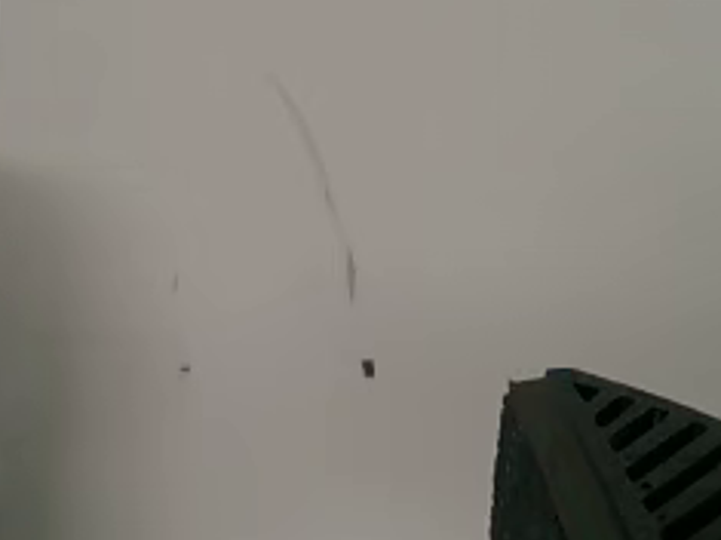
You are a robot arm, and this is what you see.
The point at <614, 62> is 0.0 cm above the work surface.
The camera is 33.3 cm above the work surface.
